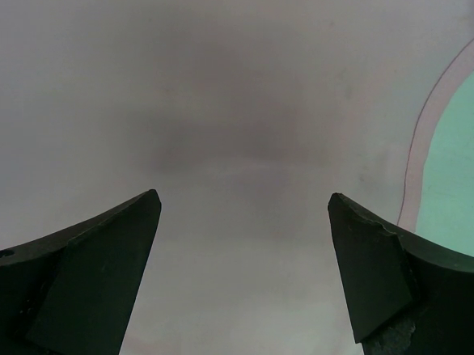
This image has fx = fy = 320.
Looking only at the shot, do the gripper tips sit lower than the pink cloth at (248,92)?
Yes.
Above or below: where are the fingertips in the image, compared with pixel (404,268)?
Above.
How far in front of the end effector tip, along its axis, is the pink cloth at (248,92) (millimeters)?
71 mm.
